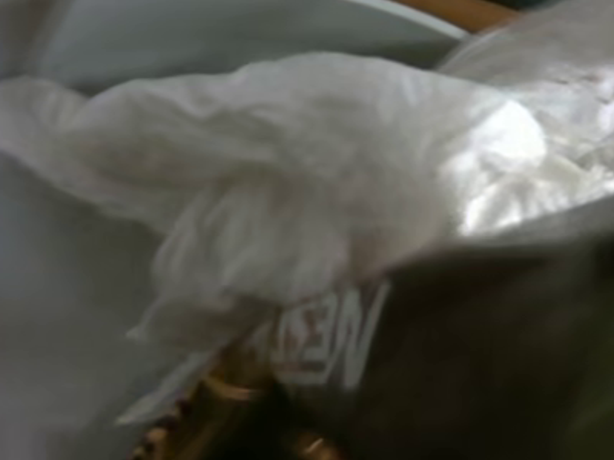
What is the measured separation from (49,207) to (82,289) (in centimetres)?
1.7

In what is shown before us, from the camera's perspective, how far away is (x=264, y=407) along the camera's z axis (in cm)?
9.0

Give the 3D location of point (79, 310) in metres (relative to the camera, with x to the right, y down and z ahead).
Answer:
(-0.045, 0.016, 0.106)

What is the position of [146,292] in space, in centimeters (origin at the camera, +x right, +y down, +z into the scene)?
(-3.1, 1.2, 10.3)

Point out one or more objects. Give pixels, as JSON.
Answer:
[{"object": "paper napkin", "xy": [340, 157]}]

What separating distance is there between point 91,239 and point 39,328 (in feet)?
0.07

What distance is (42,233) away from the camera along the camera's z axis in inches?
4.01

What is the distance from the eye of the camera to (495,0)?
0.283ft

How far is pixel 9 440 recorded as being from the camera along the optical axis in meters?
0.11

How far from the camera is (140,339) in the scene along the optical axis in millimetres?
106

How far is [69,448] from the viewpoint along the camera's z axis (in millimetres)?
112

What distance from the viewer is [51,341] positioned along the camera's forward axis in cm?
10.8

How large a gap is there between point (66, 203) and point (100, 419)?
0.151ft

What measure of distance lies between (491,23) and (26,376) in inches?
4.54

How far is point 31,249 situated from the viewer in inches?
4.05
